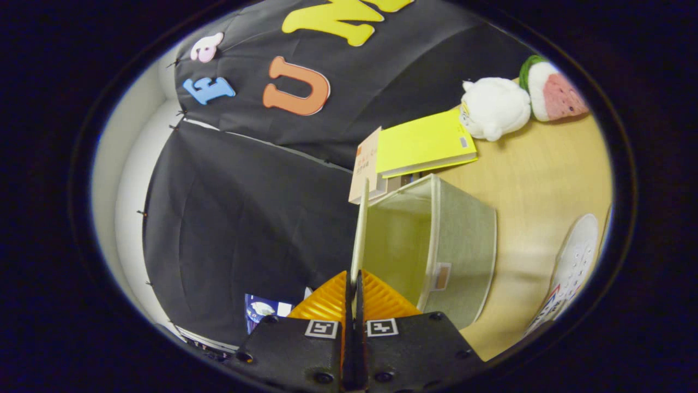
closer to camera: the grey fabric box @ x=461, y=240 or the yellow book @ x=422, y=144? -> It looks like the grey fabric box is nearer.
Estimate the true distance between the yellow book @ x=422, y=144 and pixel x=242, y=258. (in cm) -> Looks like 104.1cm.
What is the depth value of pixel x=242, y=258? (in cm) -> Depth: 79.0cm.
